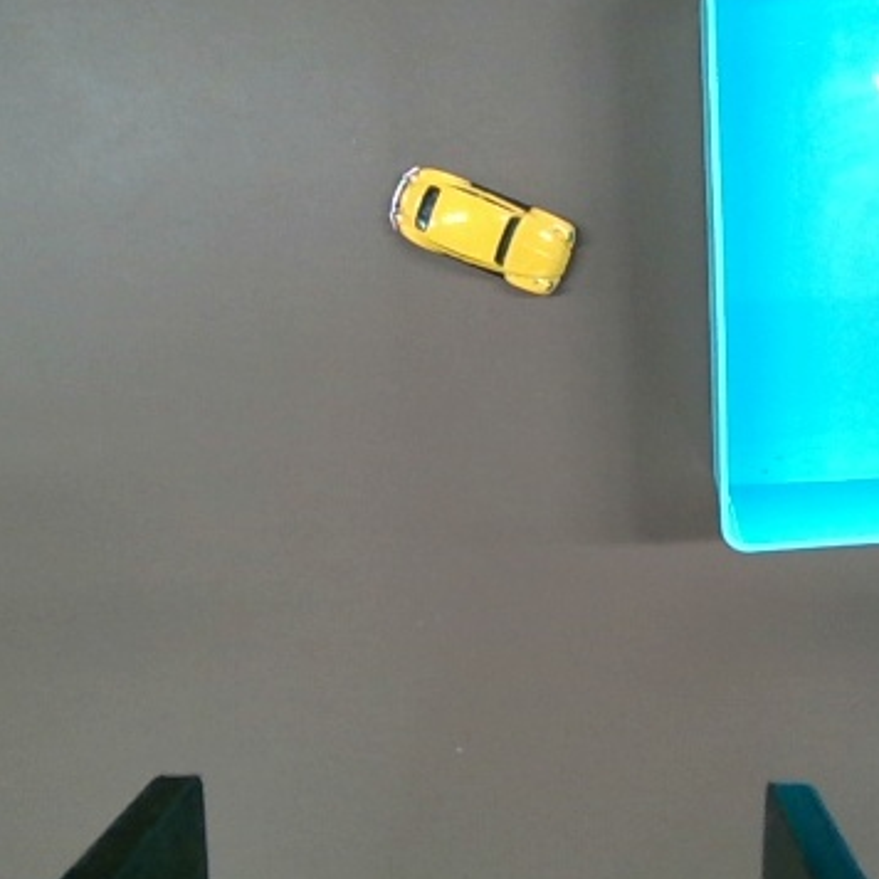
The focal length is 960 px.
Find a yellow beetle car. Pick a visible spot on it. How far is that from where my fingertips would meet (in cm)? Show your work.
Where the fingertips would meet: at (493, 806), depth ~ 16.4 cm
Yellow beetle car: at (455, 218), depth ~ 55.5 cm
Ahead = object depth - fingertip depth = 55.5 - 16.4 = 39.1 cm
Right of the fingertips ~ -4.8 cm
Down from the fingertips ~ -19.9 cm
Distance = sqrt(ahead**2 + right**2 + down**2) = sqrt(39.1**2 + (-4.8)**2 + (-19.9)**2) = 44.1 cm
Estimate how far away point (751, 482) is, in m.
0.615
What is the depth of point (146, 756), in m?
0.670
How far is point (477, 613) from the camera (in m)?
0.640
